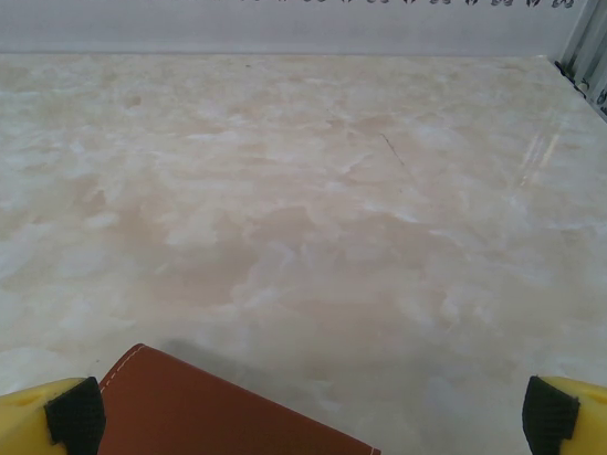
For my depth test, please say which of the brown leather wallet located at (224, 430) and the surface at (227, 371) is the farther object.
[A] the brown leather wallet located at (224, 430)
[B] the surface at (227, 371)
B

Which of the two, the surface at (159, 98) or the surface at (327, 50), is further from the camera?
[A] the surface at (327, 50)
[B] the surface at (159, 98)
A

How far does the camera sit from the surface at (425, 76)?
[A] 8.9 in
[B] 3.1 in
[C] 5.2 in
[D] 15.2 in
D

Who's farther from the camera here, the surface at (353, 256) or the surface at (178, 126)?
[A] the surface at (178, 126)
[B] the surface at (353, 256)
A

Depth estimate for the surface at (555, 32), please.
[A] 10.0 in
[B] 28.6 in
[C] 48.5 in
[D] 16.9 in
D

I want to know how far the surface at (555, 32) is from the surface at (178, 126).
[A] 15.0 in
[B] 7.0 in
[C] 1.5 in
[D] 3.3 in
A

